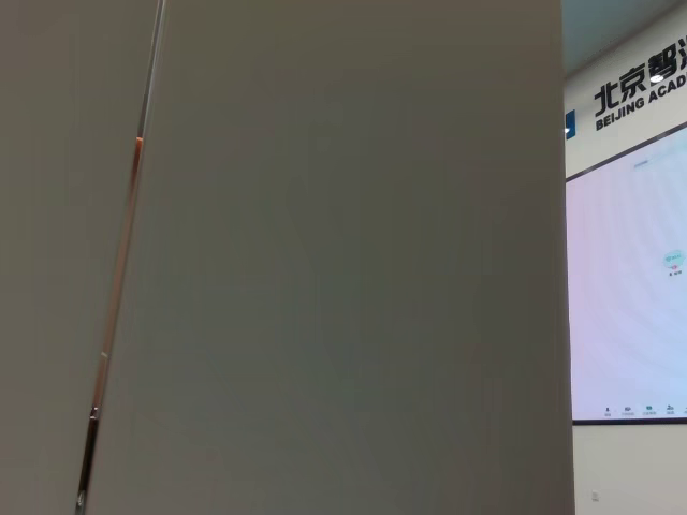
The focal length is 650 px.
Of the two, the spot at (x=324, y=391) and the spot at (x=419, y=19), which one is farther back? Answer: spot at (x=419, y=19)
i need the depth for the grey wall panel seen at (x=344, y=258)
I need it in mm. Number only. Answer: 518
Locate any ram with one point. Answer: Not in frame
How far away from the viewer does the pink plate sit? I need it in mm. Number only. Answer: Pink plate not visible
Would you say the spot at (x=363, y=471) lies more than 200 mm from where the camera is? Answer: Yep
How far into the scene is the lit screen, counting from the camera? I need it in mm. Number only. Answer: 5096
